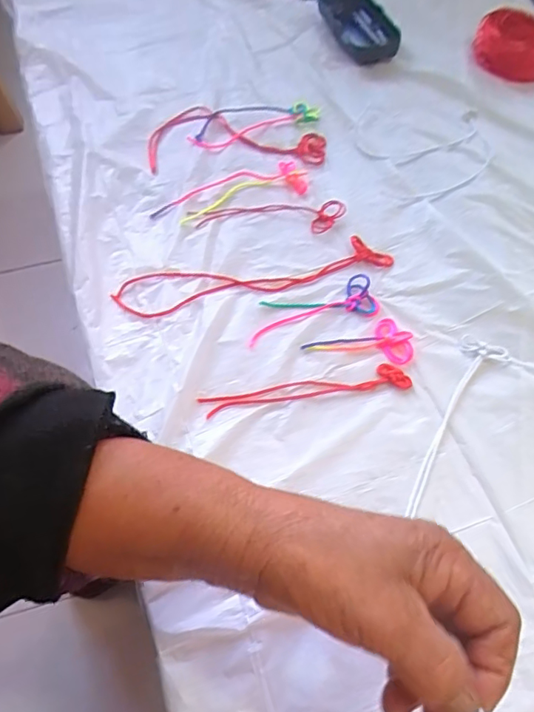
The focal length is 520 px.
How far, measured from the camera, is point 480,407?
1.161 ft

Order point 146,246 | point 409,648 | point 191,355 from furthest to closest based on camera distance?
point 146,246 → point 191,355 → point 409,648

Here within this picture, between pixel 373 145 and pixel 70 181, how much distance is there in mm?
281

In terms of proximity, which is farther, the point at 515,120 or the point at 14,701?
the point at 14,701

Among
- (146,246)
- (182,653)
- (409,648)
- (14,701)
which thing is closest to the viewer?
(409,648)

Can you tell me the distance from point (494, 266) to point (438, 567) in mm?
291

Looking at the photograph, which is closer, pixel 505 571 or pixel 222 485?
pixel 222 485

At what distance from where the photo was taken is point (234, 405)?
370 millimetres

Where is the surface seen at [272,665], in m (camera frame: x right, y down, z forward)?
(0.003, 0.175, 0.277)

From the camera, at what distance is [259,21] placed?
650 millimetres

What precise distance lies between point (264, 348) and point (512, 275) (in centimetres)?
20.5

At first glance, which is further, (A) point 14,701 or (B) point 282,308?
(A) point 14,701

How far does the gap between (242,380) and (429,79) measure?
397mm

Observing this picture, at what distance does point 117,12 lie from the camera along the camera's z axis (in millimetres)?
681

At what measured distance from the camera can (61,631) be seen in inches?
27.05

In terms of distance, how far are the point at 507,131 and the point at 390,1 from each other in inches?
9.07

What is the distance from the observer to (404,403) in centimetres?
36.3

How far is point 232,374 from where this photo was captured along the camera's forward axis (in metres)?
0.384

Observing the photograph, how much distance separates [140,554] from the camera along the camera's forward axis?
0.219 metres

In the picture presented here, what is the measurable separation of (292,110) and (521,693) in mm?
530

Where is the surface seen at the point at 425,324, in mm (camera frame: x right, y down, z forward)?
(123, -23, 398)

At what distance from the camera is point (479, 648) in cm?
18.7

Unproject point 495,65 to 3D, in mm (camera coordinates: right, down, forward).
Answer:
(241, -300, 563)
